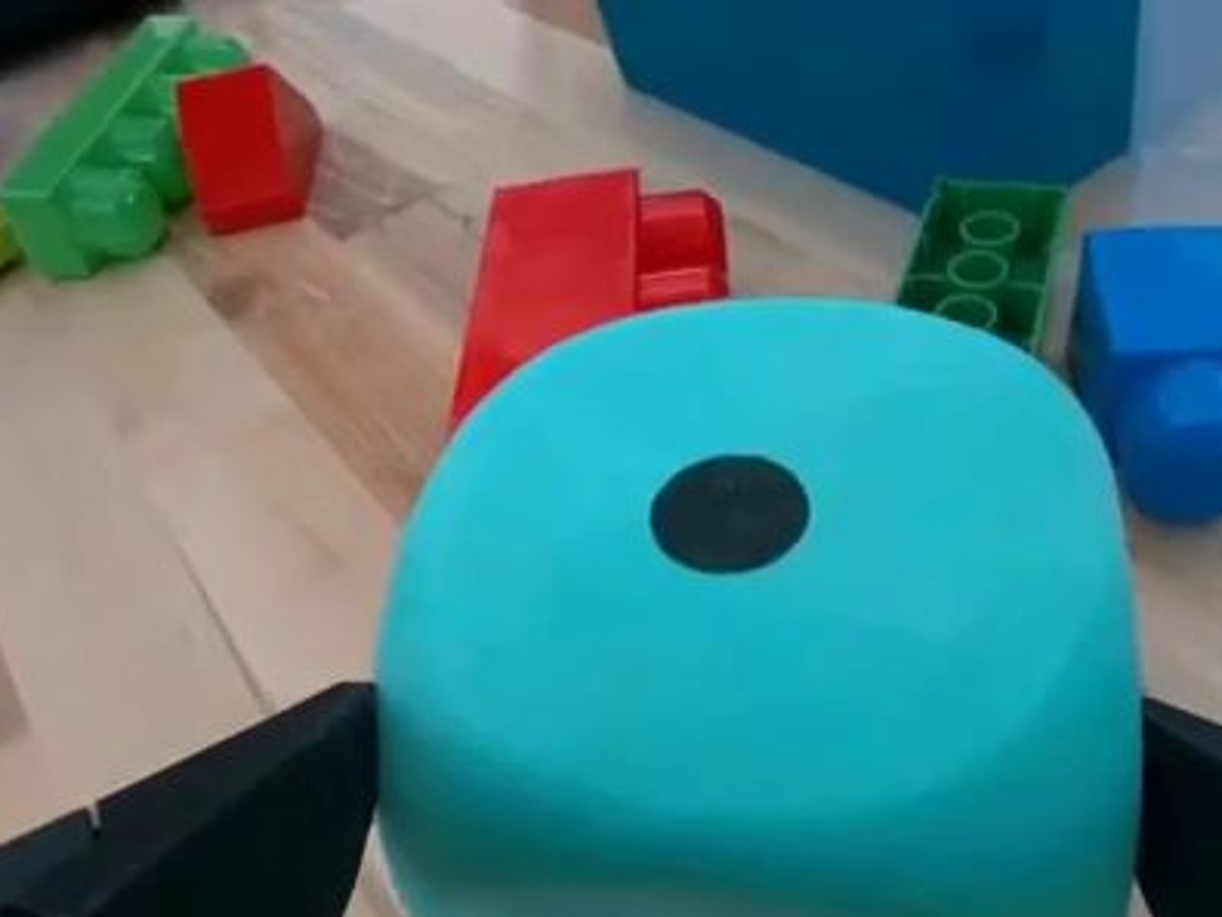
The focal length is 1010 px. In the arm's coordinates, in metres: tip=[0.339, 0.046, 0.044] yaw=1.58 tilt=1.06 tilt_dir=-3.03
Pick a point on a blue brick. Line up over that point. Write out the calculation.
Blue brick: pixel (1180, 365)
Going straight down, the gripper lands at: (751, 731)
Error right in the image ≈ 0.082 m
Error up in the image ≈ 0.091 m
Image right, in the arm's axes = (cos(yaw), sin(yaw)) = (cos(1.58), sin(1.58)) = (-0.009, 1.000)
Image up, in the arm's axes = (-sin(yaw), cos(yaw)) = (-1.000, -0.009)
Move = error right × image right + error up × image up = 0.082 × (-0.009, 1.000) + 0.091 × (-1.000, -0.009) = (-0.092, 0.081) m
Goal = tip + move = (0.339, 0.046) + (-0.092, 0.081) = (0.247, 0.127) m
Distance to move = √((-0.092)² + 0.081²) = 0.123 m
Already lined up (within 0.02 m)? 0.123 ≥ 0.02, so no
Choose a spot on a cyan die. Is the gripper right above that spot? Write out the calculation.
Cyan die: pixel (751, 696)
Going straight down, the gripper lands at: (751, 731)
Error right in the image ≈ 0.002 m
Error up in the image ≈ -0.009 m (measured parallel to the ground, though from here the point appears above the landing spot)
Image right, in the arm's axes = (cos(yaw), sin(yaw)) = (cos(1.58), sin(1.58)) = (-0.009, 1.000)
Image up, in the arm's axes = (-sin(yaw), cos(yaw)) = (-1.000, -0.009)
Move = error right × image right + error up × image up = 0.002 × (-0.009, 1.000) + (-0.009) × (-1.000, -0.009) = (0.009, 0.002) m
Goal = tip + move = (0.339, 0.046) + (0.009, 0.002) = (0.348, 0.048) m
Distance to move = √(0.009² + 0.002²) = 0.009 m
Lined up (within 0.02 m)? 0.009 < 0.02, so yes
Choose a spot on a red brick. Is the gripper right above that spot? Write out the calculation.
Red brick: pixel (584, 263)
Going straight down, the gripper lands at: (751, 731)
Error right in the image ≈ -0.033 m
Error up in the image ≈ 0.145 m
Image right, in the arm's axes = (cos(yaw), sin(yaw)) = (cos(1.58), sin(1.58)) = (-0.009, 1.000)
Image up, in the arm's axes = (-sin(yaw), cos(yaw)) = (-1.000, -0.009)
Move = error right × image right + error up × image up = -0.033 × (-0.009, 1.000) + 0.145 × (-1.000, -0.009) = (-0.145, -0.034) m
Goal = tip + move = (0.339, 0.046) + (-0.145, -0.034) = (0.194, 0.012) m
Distance to move = √((-0.145)² + (-0.034)²) = 0.149 m
Lined up (within 0.02 m)? 0.149 ≥ 0.02, so no
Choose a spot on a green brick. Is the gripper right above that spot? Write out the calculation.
Green brick: pixel (985, 251)
Going straight down, the gripper lands at: (751, 731)
Error right in the image ≈ 0.057 m
Error up in the image ≈ 0.142 m
Image right, in the arm's axes = (cos(yaw), sin(yaw)) = (cos(1.58), sin(1.58)) = (-0.009, 1.000)
Image up, in the arm's axes = (-sin(yaw), cos(yaw)) = (-1.000, -0.009)
Move = error right × image right + error up × image up = 0.057 × (-0.009, 1.000) + 0.142 × (-1.000, -0.009) = (-0.143, 0.056) m
Goal = tip + move = (0.339, 0.046) + (-0.143, 0.056) = (0.196, 0.102) m
Distance to move = √((-0.143)² + 0.056²) = 0.154 m
Lined up (within 0.02 m)? 0.154 ≥ 0.02, so no
